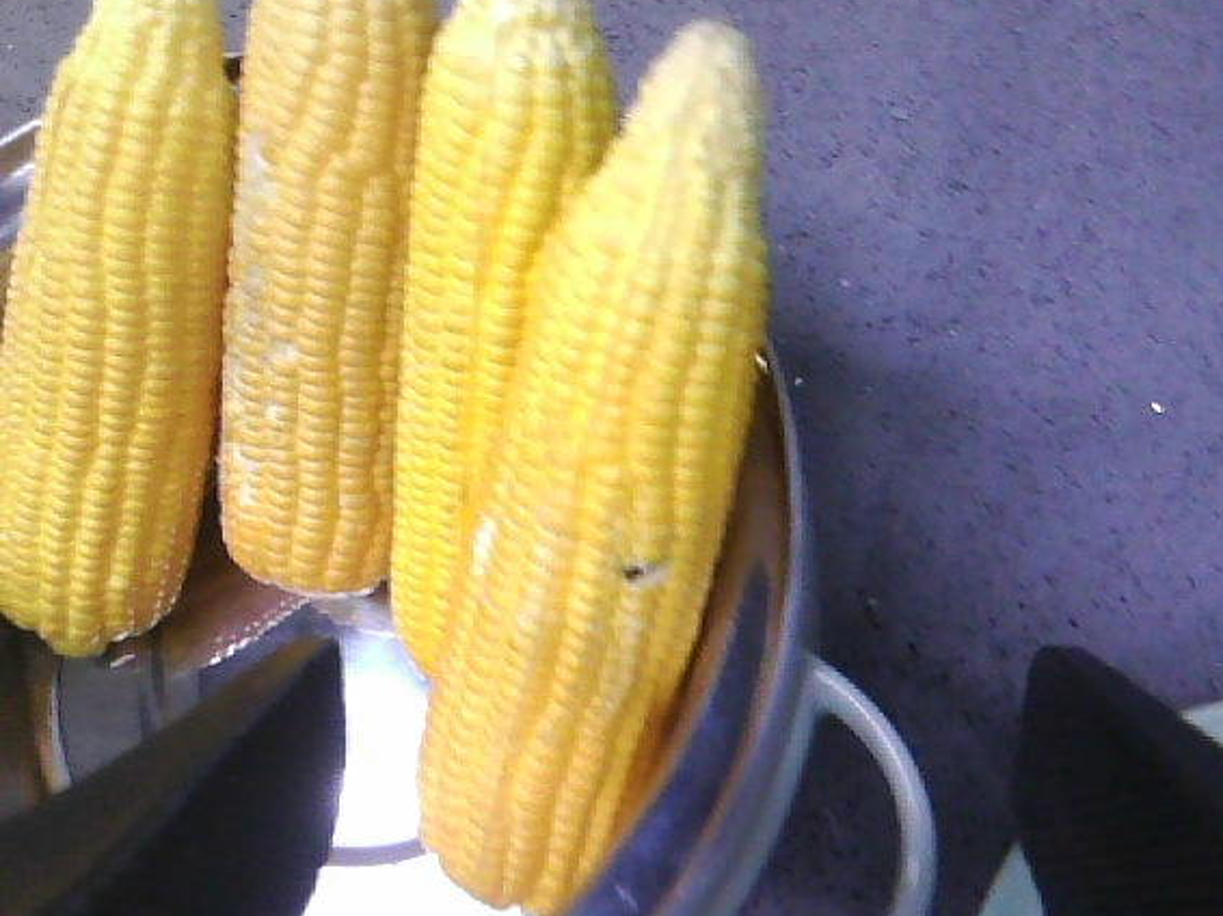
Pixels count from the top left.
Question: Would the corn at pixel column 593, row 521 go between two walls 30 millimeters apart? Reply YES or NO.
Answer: NO.

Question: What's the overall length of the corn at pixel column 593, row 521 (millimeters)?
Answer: 176 millimeters.

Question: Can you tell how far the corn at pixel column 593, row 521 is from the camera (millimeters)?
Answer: 199 millimeters.

